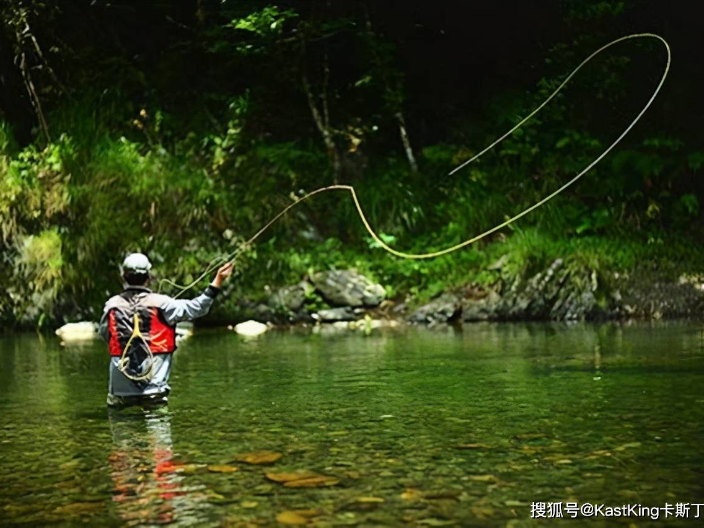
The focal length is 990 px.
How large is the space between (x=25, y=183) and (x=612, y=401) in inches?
505

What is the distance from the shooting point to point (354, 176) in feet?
60.7

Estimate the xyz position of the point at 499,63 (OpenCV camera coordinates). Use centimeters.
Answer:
(289, -394, 1940)

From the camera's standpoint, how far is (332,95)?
62.3 feet

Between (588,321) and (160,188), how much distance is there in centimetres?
743

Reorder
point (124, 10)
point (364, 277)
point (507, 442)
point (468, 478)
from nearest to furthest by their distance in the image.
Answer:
point (468, 478) → point (507, 442) → point (364, 277) → point (124, 10)

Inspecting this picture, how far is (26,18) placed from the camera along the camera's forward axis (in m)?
18.4

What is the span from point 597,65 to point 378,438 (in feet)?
46.1

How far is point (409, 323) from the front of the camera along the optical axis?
15.0 m

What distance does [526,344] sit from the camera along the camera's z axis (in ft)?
35.3

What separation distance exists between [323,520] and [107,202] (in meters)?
13.6

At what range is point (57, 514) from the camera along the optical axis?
3866 mm

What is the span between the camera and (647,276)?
1484 centimetres

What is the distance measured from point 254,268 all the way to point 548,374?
8.69m

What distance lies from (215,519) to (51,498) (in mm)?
834

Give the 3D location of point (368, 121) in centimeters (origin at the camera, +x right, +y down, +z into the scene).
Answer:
(32, -273, 1898)

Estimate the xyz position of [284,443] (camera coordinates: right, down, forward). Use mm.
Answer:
(-360, 952, 5253)

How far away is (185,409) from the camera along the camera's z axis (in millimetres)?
6739

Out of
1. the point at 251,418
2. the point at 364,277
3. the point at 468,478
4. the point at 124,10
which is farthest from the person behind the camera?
the point at 124,10

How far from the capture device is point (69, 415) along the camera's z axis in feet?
21.8

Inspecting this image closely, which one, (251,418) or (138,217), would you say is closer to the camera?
(251,418)

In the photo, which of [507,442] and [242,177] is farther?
[242,177]

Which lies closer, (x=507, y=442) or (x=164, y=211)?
(x=507, y=442)
